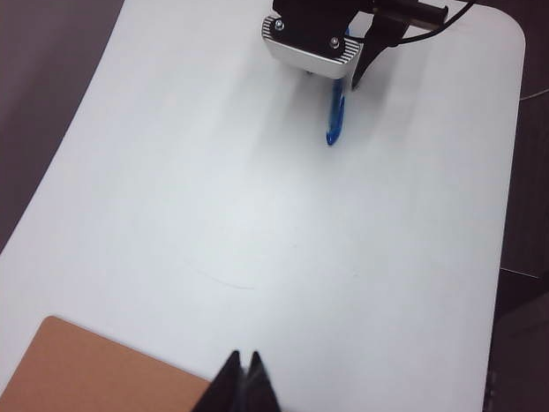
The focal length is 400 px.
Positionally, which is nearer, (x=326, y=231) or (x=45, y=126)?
(x=326, y=231)

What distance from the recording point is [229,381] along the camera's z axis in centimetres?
8.4

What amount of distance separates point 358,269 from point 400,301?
0.04 metres

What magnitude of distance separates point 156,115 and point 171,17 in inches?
5.26

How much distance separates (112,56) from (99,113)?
2.92 inches

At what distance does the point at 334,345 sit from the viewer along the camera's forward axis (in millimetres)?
329

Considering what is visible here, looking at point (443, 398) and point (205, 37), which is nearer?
point (443, 398)

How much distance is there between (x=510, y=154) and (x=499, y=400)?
0.57m

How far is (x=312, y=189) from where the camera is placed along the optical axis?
1.251 ft

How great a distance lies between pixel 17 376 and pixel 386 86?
1.421ft

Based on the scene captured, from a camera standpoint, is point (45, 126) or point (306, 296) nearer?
point (306, 296)

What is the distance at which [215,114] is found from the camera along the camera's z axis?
42.1cm

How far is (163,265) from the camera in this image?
36.6 centimetres

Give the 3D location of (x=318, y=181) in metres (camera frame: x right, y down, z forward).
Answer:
(0.042, -0.024, 0.384)

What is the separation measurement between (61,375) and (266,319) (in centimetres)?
17.5

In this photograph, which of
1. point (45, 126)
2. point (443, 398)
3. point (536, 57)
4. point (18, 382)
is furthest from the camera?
point (536, 57)

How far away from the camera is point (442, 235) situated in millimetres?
355

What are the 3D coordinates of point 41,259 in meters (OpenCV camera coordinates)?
(-0.216, 0.050, 0.377)

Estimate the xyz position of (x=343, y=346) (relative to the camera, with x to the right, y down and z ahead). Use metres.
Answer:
(0.057, 0.115, 0.328)

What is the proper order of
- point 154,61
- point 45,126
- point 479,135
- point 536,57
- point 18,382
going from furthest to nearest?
point 536,57 > point 45,126 > point 154,61 > point 479,135 > point 18,382

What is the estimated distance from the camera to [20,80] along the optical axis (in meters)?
0.75

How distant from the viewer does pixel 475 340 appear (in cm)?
32.2

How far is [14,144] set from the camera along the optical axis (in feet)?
2.55
